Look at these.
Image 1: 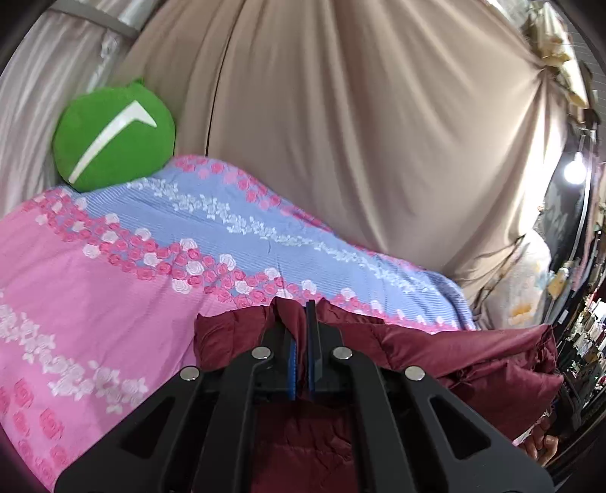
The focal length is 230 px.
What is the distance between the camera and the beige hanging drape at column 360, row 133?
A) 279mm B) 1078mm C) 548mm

C

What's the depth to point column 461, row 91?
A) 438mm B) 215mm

A

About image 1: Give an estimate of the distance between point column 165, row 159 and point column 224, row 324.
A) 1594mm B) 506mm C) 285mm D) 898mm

B

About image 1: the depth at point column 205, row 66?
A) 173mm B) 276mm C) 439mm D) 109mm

C

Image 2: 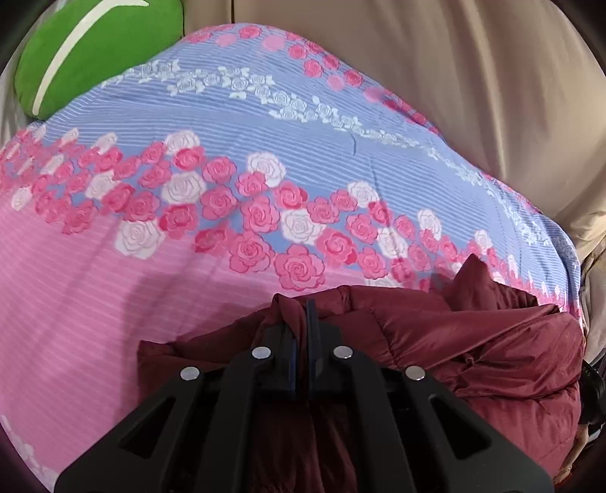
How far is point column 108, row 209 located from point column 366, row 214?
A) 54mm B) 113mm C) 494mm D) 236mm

D

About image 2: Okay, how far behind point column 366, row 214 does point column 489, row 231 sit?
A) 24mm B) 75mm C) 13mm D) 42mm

D

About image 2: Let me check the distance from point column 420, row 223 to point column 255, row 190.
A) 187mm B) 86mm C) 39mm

A

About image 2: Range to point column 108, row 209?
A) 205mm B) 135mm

B

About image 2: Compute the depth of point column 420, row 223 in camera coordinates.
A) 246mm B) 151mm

A

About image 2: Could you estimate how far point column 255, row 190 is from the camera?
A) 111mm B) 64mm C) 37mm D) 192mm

D

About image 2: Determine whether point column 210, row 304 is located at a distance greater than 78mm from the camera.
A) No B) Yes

B

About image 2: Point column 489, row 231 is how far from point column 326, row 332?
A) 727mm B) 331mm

B

